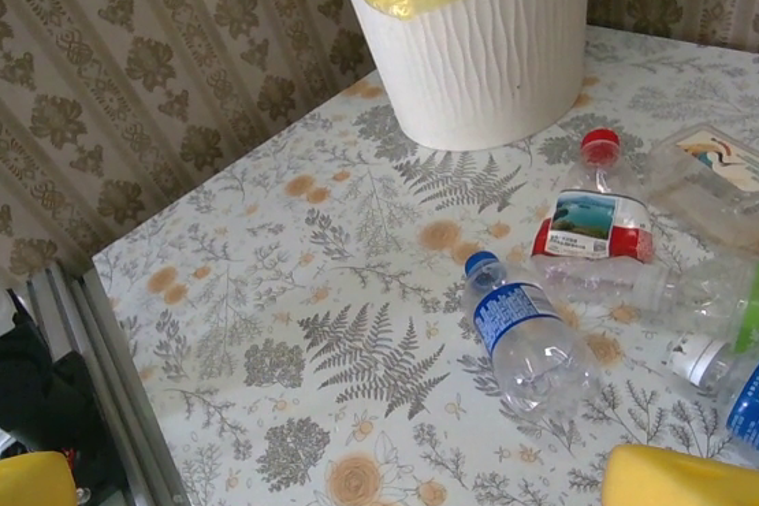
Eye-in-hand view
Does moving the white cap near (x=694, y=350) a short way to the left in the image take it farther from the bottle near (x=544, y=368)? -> no
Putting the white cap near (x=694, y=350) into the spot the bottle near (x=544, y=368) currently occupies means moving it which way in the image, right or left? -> left
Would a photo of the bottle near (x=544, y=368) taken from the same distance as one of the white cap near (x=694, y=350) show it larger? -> yes
